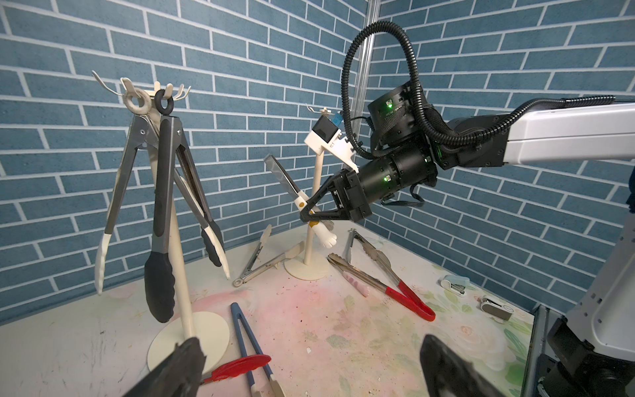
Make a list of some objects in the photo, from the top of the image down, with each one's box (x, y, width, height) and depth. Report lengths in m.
white utensil stand: [93, 71, 137, 303], 0.452 m
white utensil stand: [284, 108, 46, 173], 0.656 m
metal tongs: [233, 225, 72, 62], 0.589 m
metal tongs: [340, 228, 96, 93], 0.543 m
metal tongs: [327, 253, 109, 69], 0.545 m
light blue stapler: [440, 275, 30, 21], 0.653 m
metal tongs: [230, 302, 55, 95], 0.488 m
red tongs: [200, 354, 71, 31], 0.376 m

